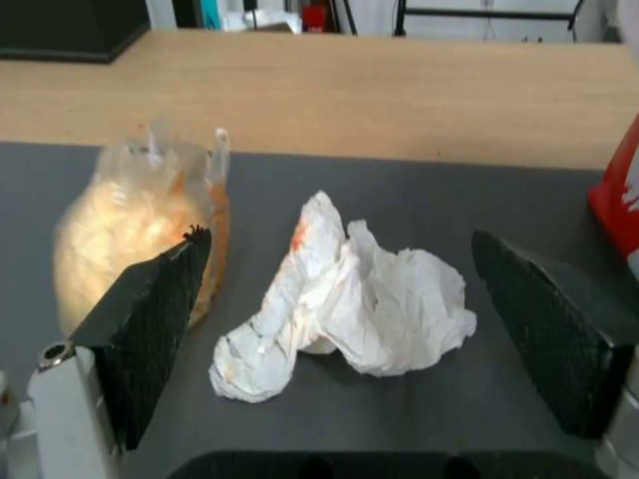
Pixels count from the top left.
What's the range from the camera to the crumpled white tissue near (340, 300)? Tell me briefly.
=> The crumpled white tissue near (340, 300) has a depth from the camera of 15.7 centimetres.
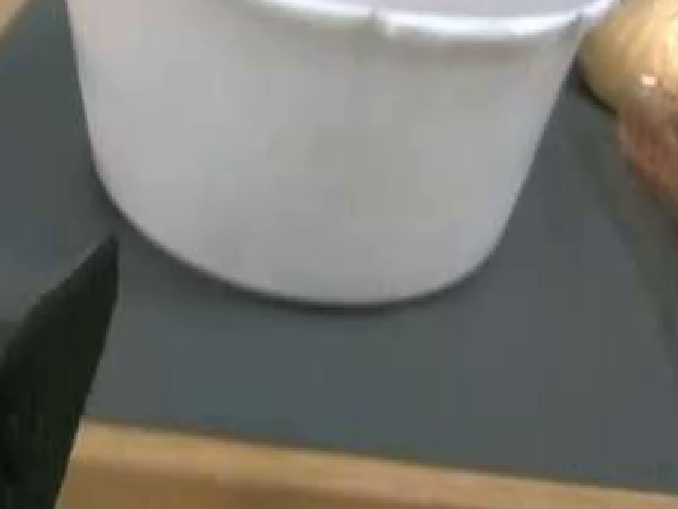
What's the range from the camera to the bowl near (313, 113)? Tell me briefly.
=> The bowl near (313, 113) has a depth from the camera of 23.7 centimetres.
